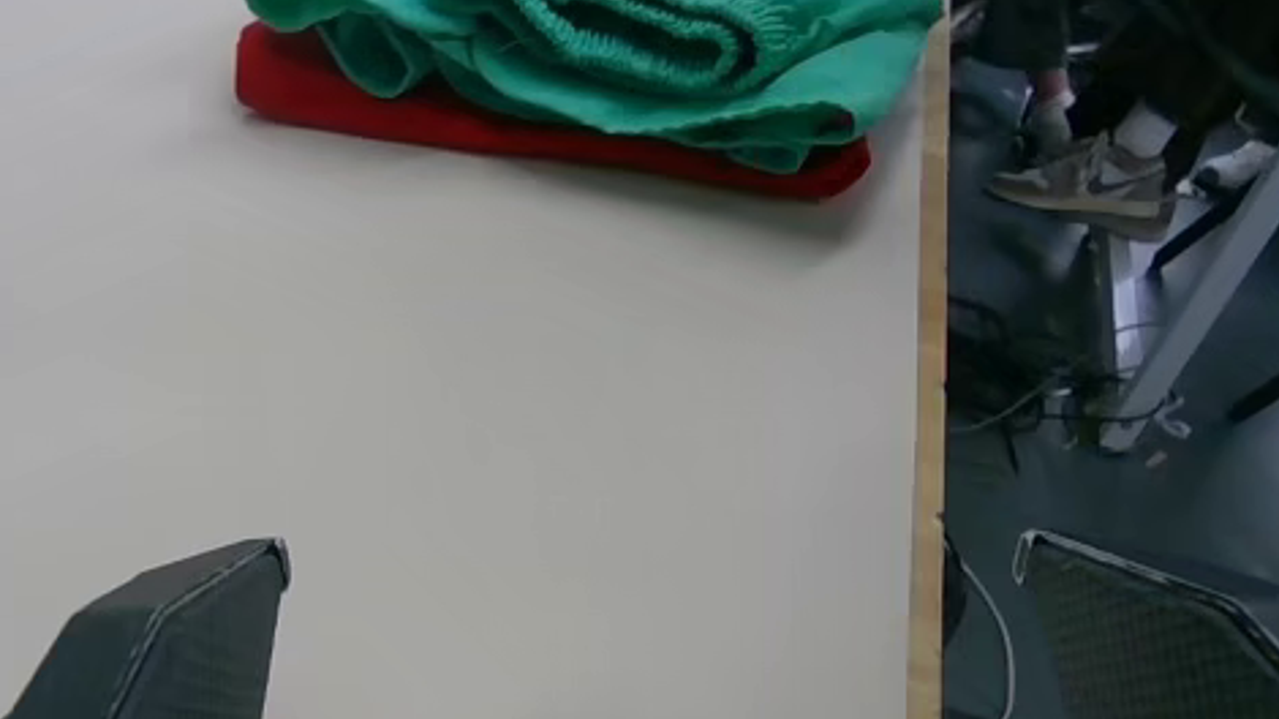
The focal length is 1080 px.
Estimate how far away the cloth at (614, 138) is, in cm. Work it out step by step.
Actual span: about 20.7 cm
Endpoints: (237, 66), (849, 184)
Span in pixels = sqrt((849 - 237)^2 + (184 - 66)^2) = 623 px
Depth = focal length * actual span / span in pixels = 1080 * 20.7 / 623 = 35.9 cm
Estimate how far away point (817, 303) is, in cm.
32.1
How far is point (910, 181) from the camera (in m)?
0.39
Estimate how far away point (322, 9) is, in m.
0.34
